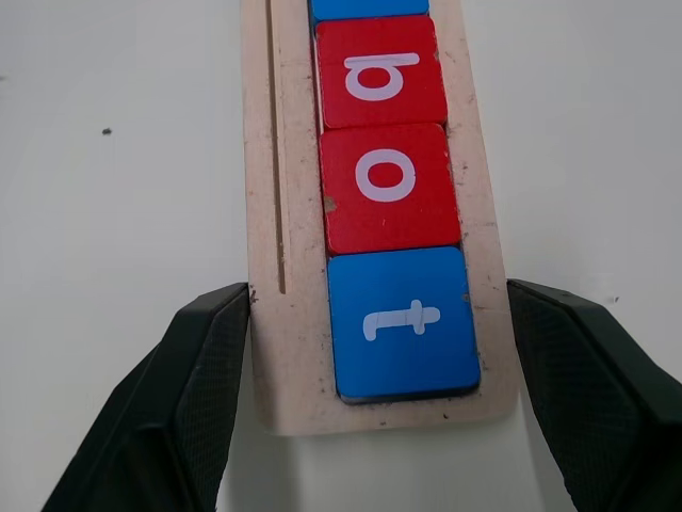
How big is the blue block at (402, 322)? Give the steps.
Physical size ≈ 3.1 cm
Edges: (397, 252), (409, 397)
Size in the image = √((409 − 397)² + (397 − 252)²) = 145 px
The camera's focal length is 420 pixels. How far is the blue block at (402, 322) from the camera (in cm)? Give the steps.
Distance from the camera = focal length × physical size / size in the image = 420 × 3.1 / 145 = 9.0 cm
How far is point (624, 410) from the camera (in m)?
0.061
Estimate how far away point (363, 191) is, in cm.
9.7
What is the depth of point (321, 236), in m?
0.098
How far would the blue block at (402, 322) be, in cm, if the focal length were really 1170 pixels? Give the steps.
Distance from the camera = focal length × physical size / size in the image = 1170 × 3.1 / 145 = 25.0 cm
